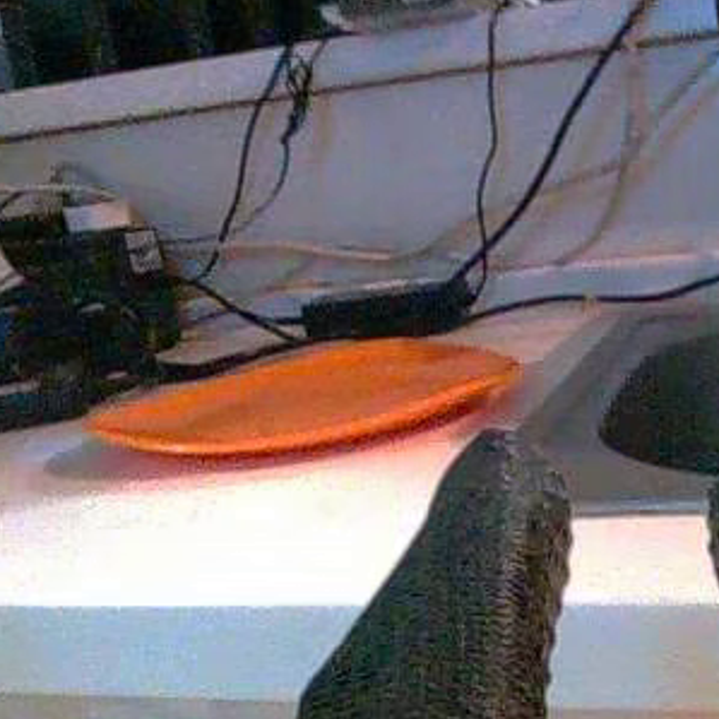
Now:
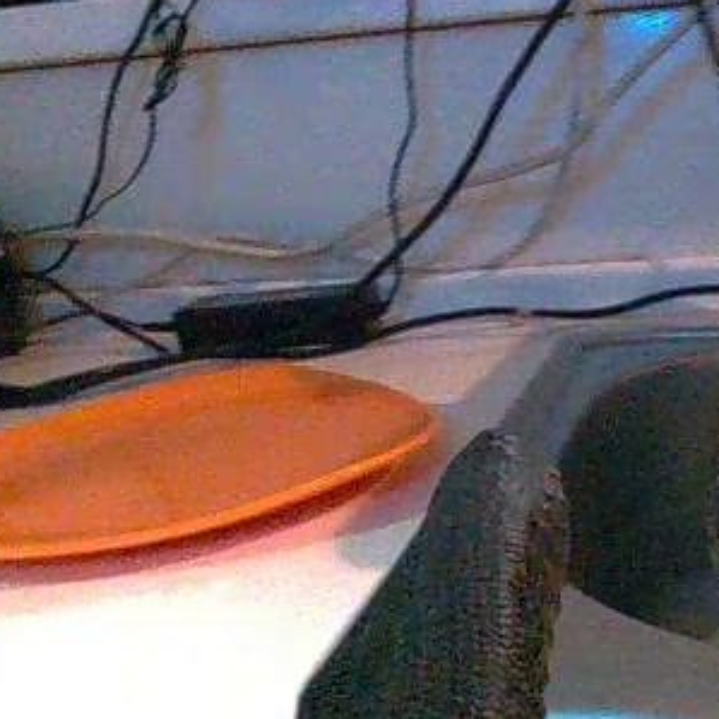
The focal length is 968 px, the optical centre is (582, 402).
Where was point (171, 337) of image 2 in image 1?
[299, 328]
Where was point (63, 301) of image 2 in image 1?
[211, 302]
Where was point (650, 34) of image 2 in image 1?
[688, 61]
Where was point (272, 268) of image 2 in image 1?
[380, 269]
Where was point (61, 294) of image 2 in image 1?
[209, 297]
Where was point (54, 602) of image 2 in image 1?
[250, 478]
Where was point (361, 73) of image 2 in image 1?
[451, 104]
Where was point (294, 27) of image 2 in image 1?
[396, 70]
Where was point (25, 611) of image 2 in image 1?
[232, 483]
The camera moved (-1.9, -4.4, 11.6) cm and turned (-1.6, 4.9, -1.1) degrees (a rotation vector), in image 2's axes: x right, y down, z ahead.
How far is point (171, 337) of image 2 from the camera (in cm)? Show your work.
In image 1: (299, 328)
Lens distortion: small
Corrected for the turn = (299, 328) rotated by (1.6, -4.9, 1.1) degrees = (208, 292)
Shift in y = 292 - 337 = -45 px
Pixels from centre = 292 - 402 = -110 px
Depth = (focal length * move down - pixels from centre * move ahead) / shift = (968 * (-4.4) - (-110) * 11.6) / (-45) = (-4259.2 - (-1276)) / (-45) = -2983.2 / (-45) = 66.3 cm
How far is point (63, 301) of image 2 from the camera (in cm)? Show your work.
In image 1: (211, 302)
Lens distortion: small
Corrected for the turn = (211, 302) rotated by (1.6, -4.9, 1.1) degrees = (113, 262)
Shift in x = 113 - 63 = 50 px
Pixels from centre = 113 - 582 = -469 px
Depth = (focal length * move right - pixels from centre * move ahead) / shift = (968 * (-1.9) - (-469) * 11.6) / 50 = (-1839.2 - (-5440.4)) / 50 = 3601.2 / 50 = 72.0 cm
